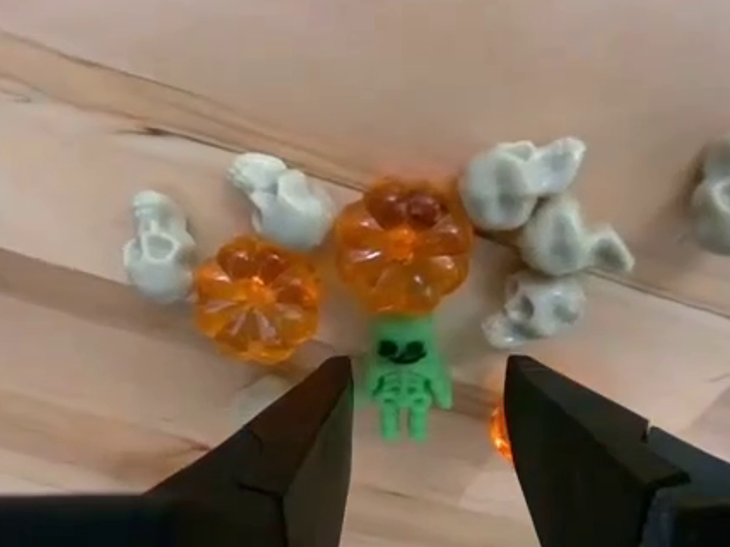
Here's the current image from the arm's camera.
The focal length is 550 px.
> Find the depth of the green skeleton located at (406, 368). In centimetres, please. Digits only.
10.7
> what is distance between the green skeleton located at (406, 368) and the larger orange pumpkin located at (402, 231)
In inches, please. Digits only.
1.2
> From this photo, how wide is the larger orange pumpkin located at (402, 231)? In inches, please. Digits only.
0.9
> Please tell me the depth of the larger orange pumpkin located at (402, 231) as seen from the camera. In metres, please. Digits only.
0.090
